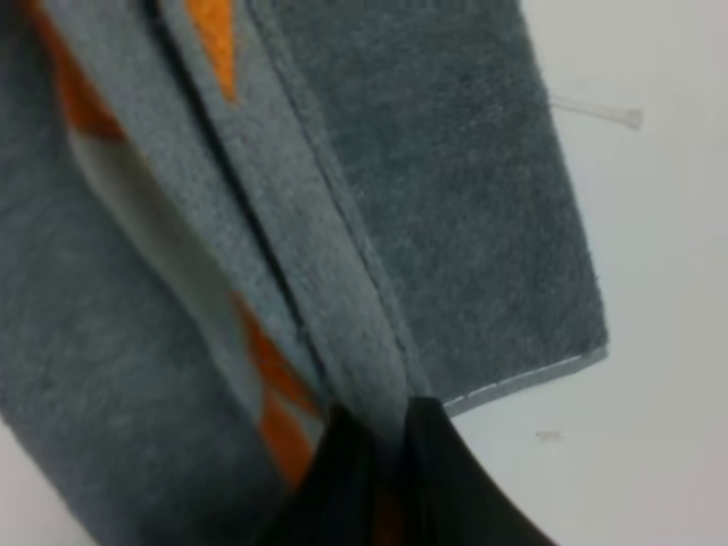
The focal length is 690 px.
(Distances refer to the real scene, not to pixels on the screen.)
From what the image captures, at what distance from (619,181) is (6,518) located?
0.221m

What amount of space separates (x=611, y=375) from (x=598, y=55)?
4.30 inches

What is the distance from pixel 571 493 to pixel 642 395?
44mm

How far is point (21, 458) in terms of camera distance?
0.210 meters

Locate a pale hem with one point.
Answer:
(523, 381)

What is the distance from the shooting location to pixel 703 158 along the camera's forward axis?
0.234 meters

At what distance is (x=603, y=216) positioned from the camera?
9.18 inches

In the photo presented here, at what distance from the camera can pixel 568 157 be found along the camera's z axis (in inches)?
8.93

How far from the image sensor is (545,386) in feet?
0.798

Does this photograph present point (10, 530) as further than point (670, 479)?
No

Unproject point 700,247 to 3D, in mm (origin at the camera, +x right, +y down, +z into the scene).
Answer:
(115, -9, 242)

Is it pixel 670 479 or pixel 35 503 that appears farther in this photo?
pixel 670 479

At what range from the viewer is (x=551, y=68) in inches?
8.63

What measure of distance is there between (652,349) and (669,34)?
0.106m

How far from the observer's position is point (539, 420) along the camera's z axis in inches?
9.69

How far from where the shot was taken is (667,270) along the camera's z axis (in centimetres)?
24.2

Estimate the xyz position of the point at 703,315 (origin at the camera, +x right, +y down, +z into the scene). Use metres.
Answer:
(0.120, 0.015, 0.248)
